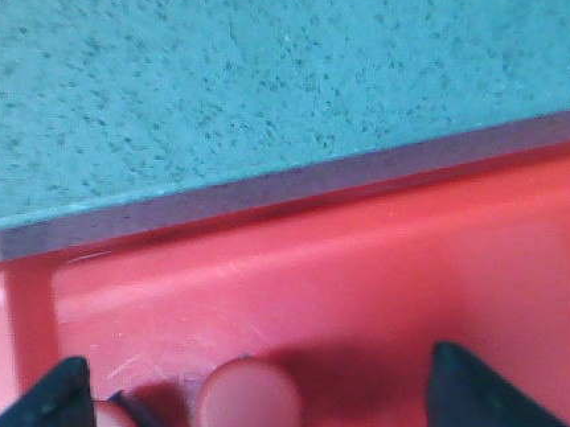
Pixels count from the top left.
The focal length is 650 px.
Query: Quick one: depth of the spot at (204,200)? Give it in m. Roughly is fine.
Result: 0.24 m
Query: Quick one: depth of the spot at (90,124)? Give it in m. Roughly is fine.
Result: 0.23 m
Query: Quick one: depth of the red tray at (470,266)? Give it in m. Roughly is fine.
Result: 0.32 m
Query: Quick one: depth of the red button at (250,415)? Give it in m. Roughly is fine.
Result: 0.22 m
